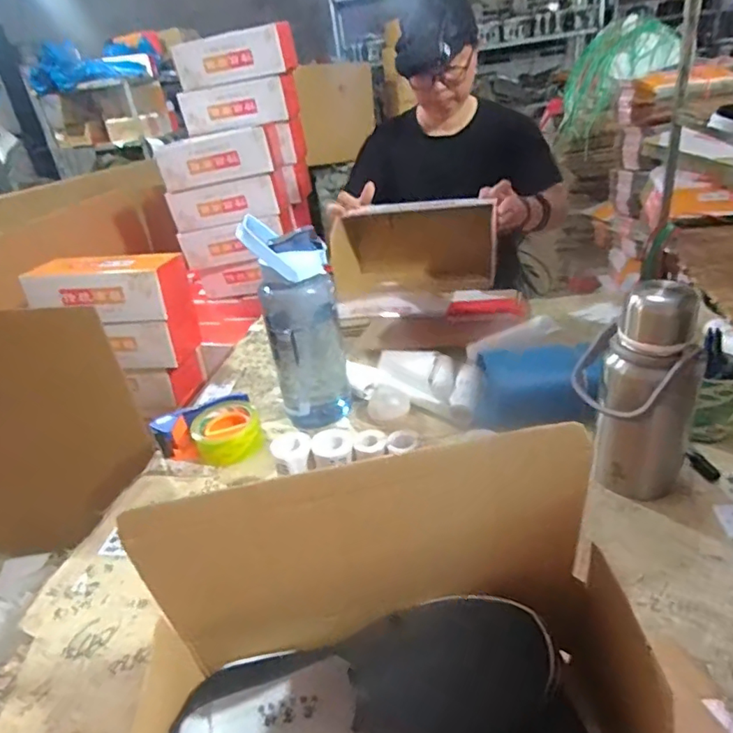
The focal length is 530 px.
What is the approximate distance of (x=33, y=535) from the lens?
171.9cm

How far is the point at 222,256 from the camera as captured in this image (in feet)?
5.050

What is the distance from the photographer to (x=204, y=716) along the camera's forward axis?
0.391 meters

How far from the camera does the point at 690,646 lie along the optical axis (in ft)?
1.587

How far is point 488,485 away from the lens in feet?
1.110

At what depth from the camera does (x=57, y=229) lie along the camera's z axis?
1498mm

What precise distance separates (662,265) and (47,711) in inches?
55.45

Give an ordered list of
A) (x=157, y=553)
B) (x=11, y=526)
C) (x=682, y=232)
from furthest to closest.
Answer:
1. (x=11, y=526)
2. (x=682, y=232)
3. (x=157, y=553)

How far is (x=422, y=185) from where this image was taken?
1430mm

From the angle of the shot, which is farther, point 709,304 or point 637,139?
point 637,139

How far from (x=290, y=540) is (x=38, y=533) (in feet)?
5.858

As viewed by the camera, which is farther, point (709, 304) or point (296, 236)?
point (709, 304)

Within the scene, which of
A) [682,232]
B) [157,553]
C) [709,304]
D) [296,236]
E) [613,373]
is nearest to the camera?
[157,553]

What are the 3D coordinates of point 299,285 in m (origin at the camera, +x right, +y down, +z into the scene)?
(-0.092, -0.110, 0.727)

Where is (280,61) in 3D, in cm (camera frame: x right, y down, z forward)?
(-23.4, -83.4, 145.5)

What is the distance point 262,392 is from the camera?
985 mm

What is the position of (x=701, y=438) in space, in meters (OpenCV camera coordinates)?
(0.430, 0.093, 0.685)

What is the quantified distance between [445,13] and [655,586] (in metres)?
1.139

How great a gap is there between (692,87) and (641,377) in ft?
6.541

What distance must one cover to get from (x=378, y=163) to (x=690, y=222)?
83.4 centimetres

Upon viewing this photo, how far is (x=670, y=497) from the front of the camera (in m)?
0.614

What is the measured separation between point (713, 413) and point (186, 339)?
101.9 cm

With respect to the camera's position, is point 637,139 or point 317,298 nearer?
point 317,298
